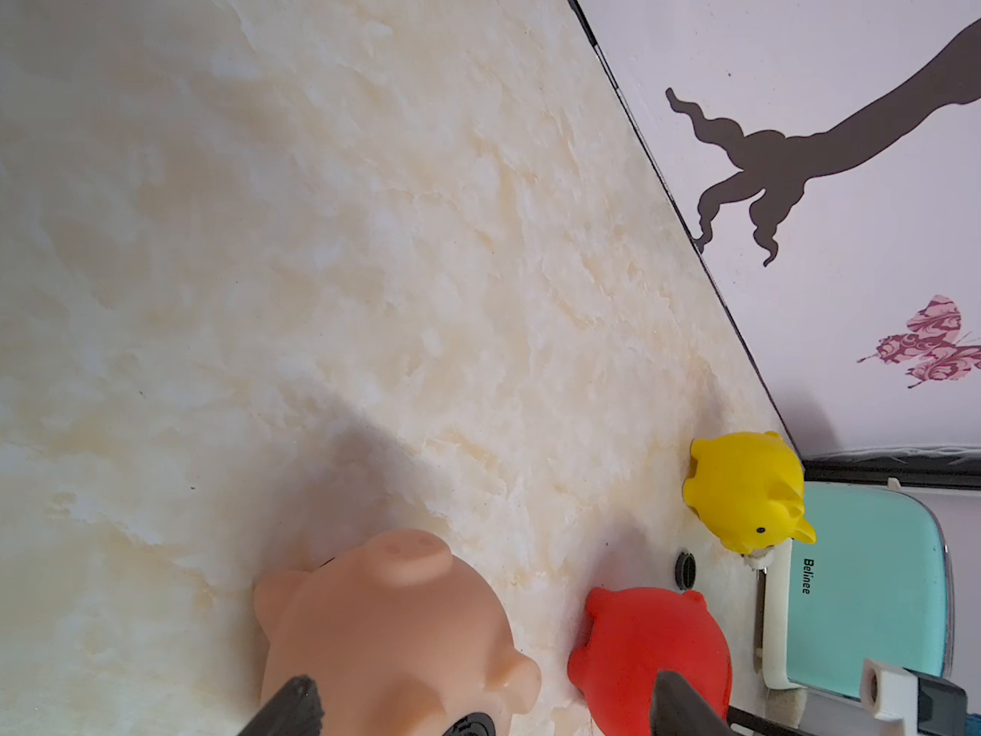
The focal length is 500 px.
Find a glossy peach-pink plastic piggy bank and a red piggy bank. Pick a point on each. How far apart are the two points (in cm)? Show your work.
Glossy peach-pink plastic piggy bank: at (393, 625), depth ≈ 17.4 cm
Red piggy bank: at (658, 631), depth ≈ 35.3 cm
Offset in the image plane ≈ 17.4 cm
Depth offset = 35.3 - 17.4 = 17.9 cm
Total distance = sqrt(offset in the image plane^2 + depth offset^2) = sqrt(17.4^2 + 17.9^2) = 25.0 cm
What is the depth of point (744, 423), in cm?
66.6
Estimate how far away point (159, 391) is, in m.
0.203
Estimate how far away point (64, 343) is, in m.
0.182
